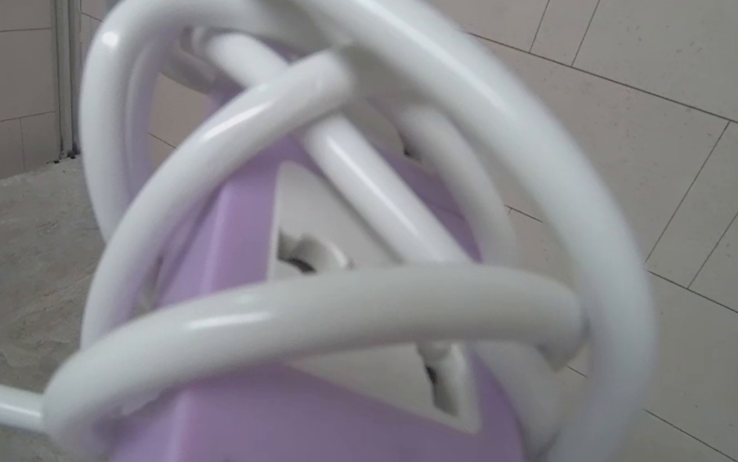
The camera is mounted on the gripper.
**What is the depth value of the spot at x=275, y=274 in centimeters? Round it.**
About 7 cm.

**which is nearer, the spot at x=313, y=407 or the spot at x=713, y=202**
The spot at x=313, y=407.

**How far away does the spot at x=432, y=85 sit from the point where this was shot in centimeters? Round it.**
About 7 cm.

**Camera-to-spot at x=588, y=4 range in centimeters? Round it.**
About 48 cm.

